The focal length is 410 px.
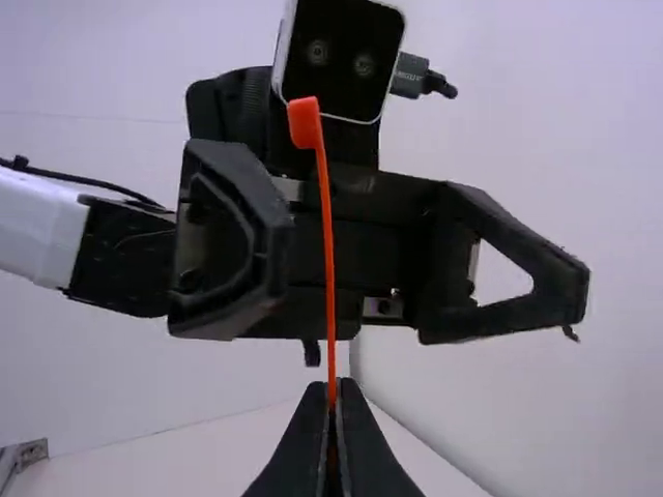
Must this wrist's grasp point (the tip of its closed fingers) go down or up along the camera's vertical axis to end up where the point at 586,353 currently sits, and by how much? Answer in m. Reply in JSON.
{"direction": "down", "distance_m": 0.087}

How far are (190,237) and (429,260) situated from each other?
94 millimetres

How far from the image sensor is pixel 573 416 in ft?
1.665

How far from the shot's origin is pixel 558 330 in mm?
521

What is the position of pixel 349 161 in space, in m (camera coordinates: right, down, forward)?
(0.007, -0.039, 0.170)

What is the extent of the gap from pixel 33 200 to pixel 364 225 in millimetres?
176

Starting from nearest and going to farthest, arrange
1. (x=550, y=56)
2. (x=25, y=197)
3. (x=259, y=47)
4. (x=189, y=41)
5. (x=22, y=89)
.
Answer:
1. (x=25, y=197)
2. (x=550, y=56)
3. (x=22, y=89)
4. (x=189, y=41)
5. (x=259, y=47)

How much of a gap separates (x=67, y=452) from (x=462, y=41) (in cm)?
99.1

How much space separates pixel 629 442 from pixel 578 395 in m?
0.067

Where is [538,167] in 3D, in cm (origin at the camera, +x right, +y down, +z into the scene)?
(27.2, -11.4, 53.5)

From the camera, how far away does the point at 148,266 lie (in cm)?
21.6

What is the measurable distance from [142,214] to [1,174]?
0.260 ft

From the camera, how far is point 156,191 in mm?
768

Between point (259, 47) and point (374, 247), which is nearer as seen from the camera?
point (374, 247)

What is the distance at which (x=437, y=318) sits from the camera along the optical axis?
15.8 centimetres

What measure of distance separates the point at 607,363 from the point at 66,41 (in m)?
0.942

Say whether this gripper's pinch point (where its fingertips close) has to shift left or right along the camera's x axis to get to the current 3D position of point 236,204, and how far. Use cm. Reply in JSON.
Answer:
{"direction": "left", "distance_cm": 2.5}

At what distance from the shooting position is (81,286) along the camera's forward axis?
215 millimetres

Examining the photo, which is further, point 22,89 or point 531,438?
point 22,89

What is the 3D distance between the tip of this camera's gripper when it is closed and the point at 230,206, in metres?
0.055

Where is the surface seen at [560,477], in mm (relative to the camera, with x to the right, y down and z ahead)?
(298, 294, 526)

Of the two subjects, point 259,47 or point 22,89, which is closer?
point 22,89

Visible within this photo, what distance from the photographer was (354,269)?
0.568 ft

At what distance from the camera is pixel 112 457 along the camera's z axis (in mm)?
722

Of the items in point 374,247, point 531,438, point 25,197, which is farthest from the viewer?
point 531,438

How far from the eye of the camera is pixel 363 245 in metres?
0.172

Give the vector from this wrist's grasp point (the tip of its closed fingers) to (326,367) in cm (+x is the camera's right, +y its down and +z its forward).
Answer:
(-1.5, 23.2, 85.9)
